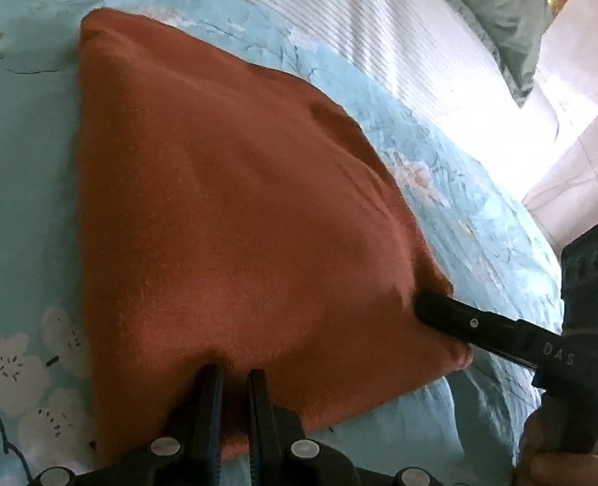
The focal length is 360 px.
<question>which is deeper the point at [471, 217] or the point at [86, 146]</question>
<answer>The farther one is the point at [471, 217].</answer>
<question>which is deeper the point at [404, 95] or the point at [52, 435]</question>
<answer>The farther one is the point at [404, 95].</answer>
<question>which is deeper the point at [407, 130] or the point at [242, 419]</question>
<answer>The farther one is the point at [407, 130].</answer>
